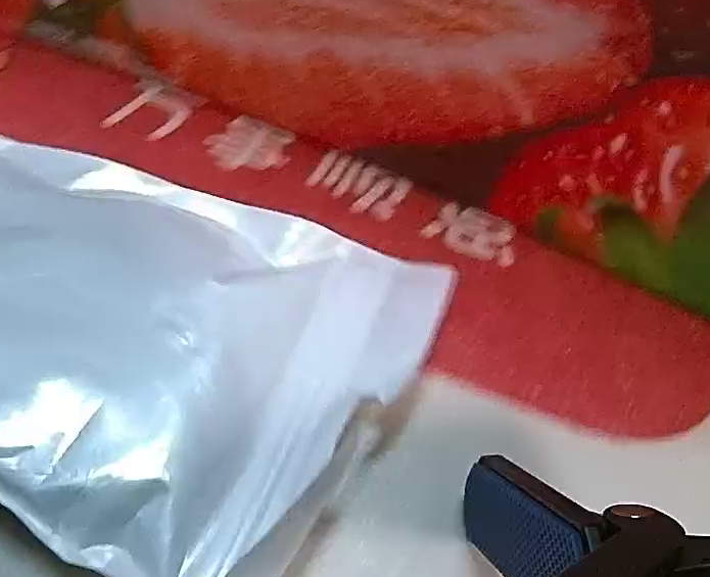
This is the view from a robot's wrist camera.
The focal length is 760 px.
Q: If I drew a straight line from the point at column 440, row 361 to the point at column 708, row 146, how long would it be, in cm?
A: About 8.9 centimetres, straight-line.
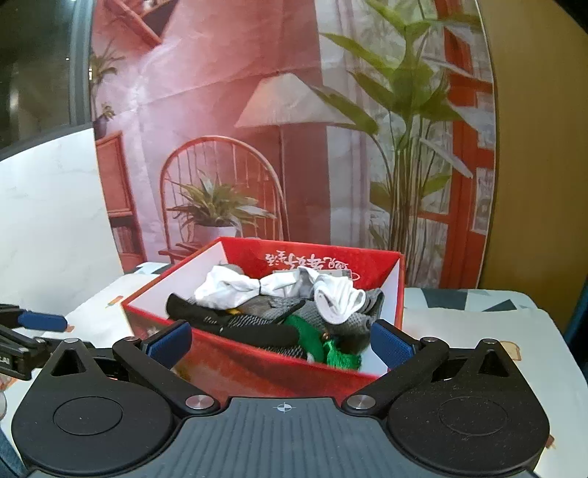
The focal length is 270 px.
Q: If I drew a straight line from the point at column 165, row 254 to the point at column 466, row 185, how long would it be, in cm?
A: About 93.8 centimetres, straight-line.
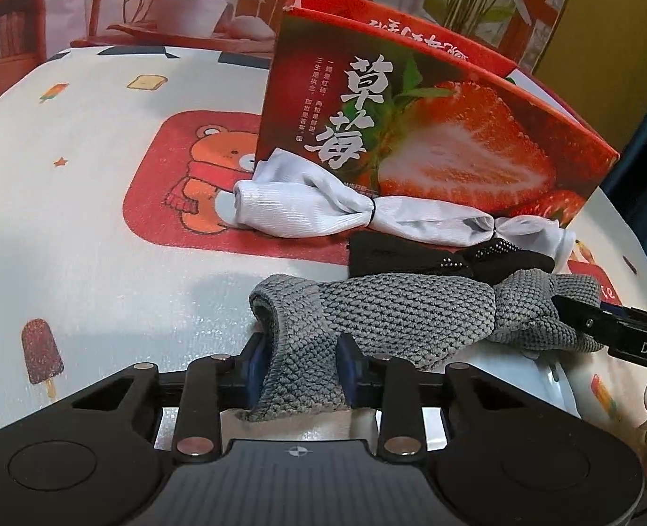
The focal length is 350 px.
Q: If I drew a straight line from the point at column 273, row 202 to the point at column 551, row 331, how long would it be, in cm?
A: About 18.1 centimetres, straight-line.
